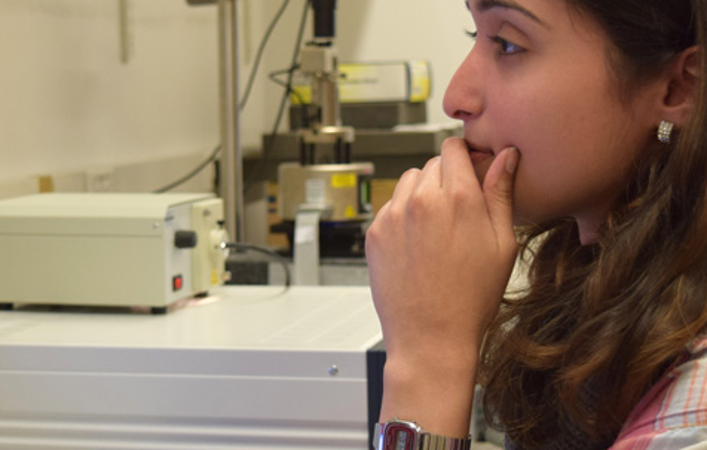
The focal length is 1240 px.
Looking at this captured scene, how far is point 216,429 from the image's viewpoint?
3.67 ft

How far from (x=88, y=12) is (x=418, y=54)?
3.33ft

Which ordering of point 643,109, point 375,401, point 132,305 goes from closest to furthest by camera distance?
point 643,109 → point 375,401 → point 132,305

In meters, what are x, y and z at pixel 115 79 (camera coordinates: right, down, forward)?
(-0.44, -0.27, 2.25)

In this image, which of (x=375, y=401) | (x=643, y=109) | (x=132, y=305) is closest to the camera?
(x=643, y=109)

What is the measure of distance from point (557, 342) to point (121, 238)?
57cm

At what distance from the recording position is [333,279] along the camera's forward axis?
1.97 m

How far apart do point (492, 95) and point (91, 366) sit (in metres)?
0.50

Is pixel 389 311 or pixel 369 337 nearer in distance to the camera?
pixel 389 311

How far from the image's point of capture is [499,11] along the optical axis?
2.63ft

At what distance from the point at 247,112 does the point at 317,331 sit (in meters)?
1.81

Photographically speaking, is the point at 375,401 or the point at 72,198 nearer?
the point at 375,401

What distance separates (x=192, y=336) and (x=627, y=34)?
0.56 m

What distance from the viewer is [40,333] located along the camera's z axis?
1.21 m

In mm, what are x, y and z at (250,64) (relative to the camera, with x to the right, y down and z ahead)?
(-247, -382, 2951)

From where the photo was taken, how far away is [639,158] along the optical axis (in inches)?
31.8

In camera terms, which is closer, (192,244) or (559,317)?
(559,317)

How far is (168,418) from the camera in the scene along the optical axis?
3.69 feet

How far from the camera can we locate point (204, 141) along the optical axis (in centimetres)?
269

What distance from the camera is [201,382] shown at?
1113mm

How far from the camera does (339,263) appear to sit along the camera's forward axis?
2.01 metres

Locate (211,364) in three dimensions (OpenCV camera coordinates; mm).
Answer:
(-128, 126, 1112)

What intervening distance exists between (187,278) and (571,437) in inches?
22.7
